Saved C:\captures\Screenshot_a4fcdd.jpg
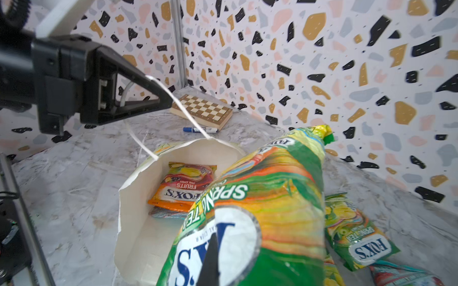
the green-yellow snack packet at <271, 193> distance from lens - 3.7 inches
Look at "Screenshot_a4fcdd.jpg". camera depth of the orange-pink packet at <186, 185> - 15.0 inches
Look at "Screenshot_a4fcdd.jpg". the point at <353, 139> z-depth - 22.6 inches
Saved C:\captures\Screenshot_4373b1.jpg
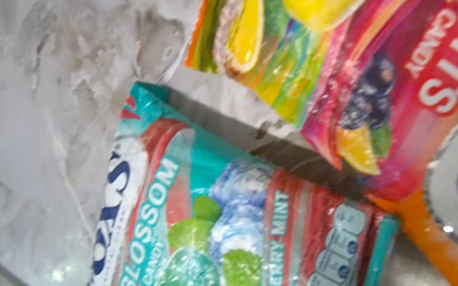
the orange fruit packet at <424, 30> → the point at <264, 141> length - 3.4 inches
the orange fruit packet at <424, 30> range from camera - 3.7 inches
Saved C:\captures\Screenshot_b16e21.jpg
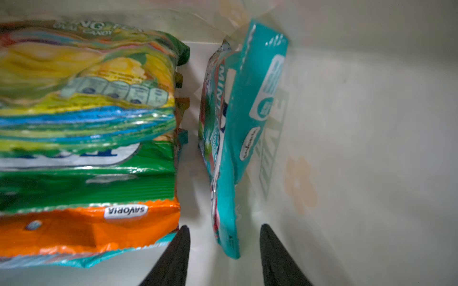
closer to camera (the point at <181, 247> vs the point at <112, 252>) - the point at <181, 247>
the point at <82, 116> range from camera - 3.0 inches
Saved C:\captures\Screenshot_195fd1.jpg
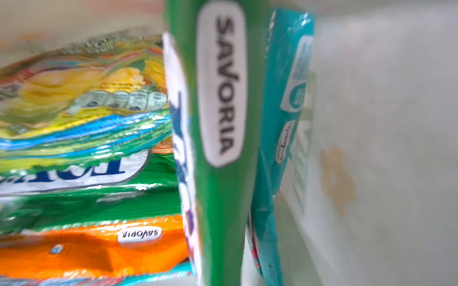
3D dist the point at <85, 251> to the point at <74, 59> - 3.9 inches
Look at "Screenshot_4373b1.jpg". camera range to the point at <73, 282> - 10.3 inches
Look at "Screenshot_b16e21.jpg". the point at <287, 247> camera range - 5.0 inches
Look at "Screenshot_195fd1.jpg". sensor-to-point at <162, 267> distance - 4.4 inches
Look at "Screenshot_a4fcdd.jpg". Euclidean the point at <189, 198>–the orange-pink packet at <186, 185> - 1.4 inches
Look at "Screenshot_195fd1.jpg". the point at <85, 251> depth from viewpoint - 4.4 inches
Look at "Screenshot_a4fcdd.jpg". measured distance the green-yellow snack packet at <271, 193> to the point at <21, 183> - 26.8 inches
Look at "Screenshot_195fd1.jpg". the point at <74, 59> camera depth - 4.5 inches
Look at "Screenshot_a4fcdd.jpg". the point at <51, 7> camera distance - 5.2 inches
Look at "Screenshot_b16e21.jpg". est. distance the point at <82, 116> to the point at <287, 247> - 6.1 inches
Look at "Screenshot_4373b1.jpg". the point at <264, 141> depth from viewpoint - 6.5 inches
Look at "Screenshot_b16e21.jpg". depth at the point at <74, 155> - 3.3 inches
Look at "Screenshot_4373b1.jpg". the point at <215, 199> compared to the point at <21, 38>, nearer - the point at <215, 199>
